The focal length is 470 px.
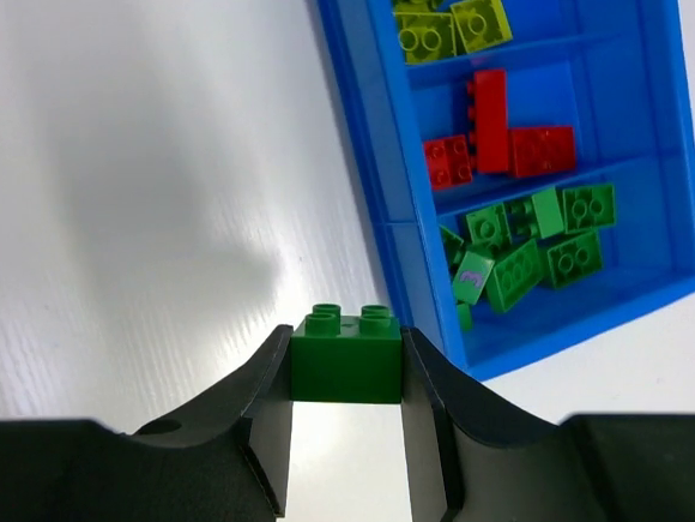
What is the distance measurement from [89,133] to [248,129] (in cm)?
8.8

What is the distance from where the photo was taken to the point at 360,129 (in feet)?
0.96

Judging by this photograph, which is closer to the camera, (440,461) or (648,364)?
(440,461)

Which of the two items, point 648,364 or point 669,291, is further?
point 648,364

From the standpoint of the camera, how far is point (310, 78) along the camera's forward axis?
29.8 centimetres

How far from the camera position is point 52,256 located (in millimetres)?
261

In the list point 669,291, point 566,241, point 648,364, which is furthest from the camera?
point 648,364

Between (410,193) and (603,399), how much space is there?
28.0 centimetres

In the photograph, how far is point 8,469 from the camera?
3.2 centimetres

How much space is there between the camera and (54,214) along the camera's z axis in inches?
10.23

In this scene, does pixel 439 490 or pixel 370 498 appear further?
pixel 370 498

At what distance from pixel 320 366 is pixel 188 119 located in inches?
8.07

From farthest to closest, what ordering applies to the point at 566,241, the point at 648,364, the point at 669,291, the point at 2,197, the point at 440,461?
1. the point at 648,364
2. the point at 566,241
3. the point at 669,291
4. the point at 2,197
5. the point at 440,461

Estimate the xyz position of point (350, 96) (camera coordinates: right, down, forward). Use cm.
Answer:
(0.2, -10.1, 29.1)

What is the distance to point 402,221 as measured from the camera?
26.6 cm

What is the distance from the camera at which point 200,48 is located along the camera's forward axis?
0.28 meters

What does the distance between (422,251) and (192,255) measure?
137 mm

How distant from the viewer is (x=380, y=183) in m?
0.29

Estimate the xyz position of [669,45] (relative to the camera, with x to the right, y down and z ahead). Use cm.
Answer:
(19.3, -12.9, 27.8)

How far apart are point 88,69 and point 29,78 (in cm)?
2.9

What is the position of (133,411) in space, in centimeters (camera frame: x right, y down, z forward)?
(-12.6, 8.9, 27.8)

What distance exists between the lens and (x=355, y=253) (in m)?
0.31

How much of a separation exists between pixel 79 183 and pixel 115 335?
3.46 inches
